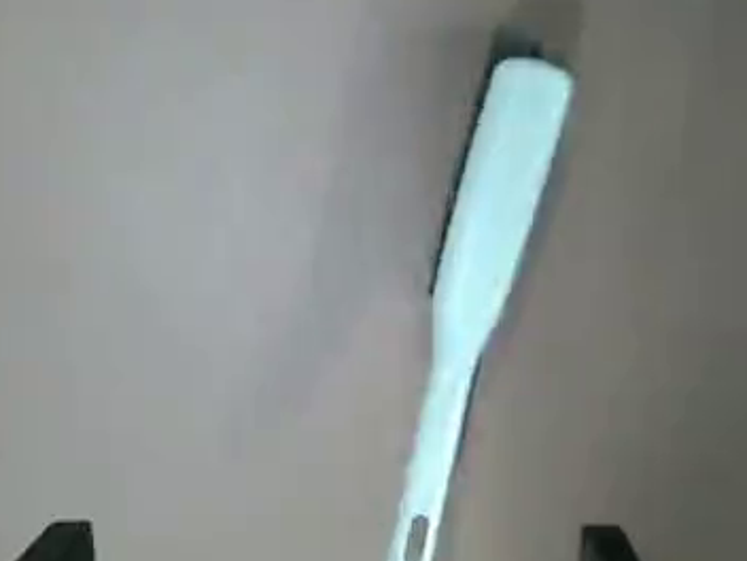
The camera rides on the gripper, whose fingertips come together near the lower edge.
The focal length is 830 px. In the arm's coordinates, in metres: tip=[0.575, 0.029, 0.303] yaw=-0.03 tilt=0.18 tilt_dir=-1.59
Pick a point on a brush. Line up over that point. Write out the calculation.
Brush: at (478, 283)
Where the gripper would land: (378, 195)
Error right in the image: about 0.054 m
Error up in the image: about -0.043 m
Image right, in the arm's axes = (cos(yaw), sin(yaw)) = (cos(-0.03), sin(-0.03)) = (1.000, -0.030)
Image up, in the arm's axes = (-sin(yaw), cos(yaw)) = (0.030, 1.000)
Move = error right * image right + error up * image up = 0.054 * (1.000, -0.030) + (-0.043) * (0.030, 1.000) = (0.053, -0.045) m
Goal = tip + move = (0.575, 0.029) + (0.053, -0.045) = (0.628, -0.016) m
Distance to move = sqrt(0.053^2 + (-0.045)^2) = 0.070 m
Lined up before the move (within 0.02 m)? 0.070 >= 0.02, so no
